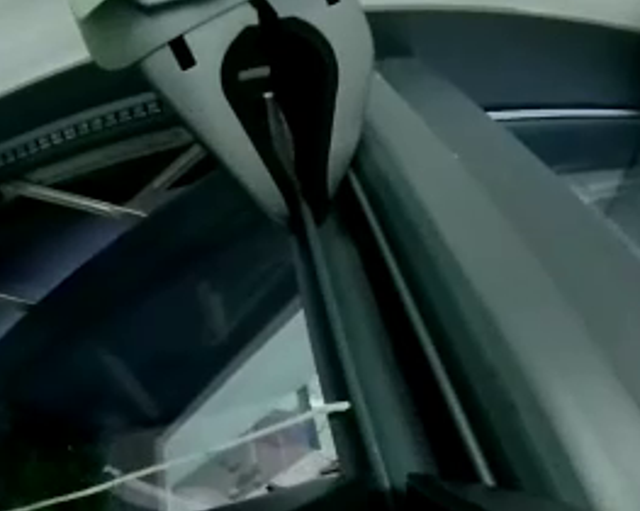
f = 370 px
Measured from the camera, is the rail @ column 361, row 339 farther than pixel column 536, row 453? Yes
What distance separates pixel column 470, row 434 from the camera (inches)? Approx. 4.0 in
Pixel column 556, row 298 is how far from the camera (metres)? Approx. 0.114 m
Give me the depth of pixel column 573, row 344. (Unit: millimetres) Approx. 103 mm
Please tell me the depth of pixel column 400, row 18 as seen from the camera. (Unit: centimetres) Approx. 36.9 cm
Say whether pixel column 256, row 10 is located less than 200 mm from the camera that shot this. Yes
